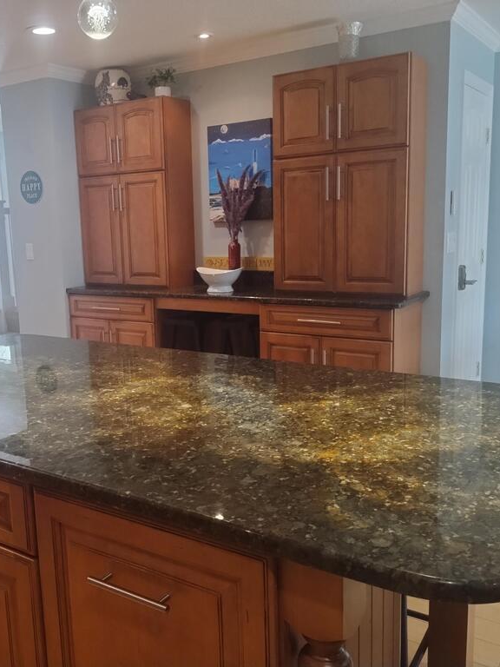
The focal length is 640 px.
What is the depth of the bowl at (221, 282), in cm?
389.8
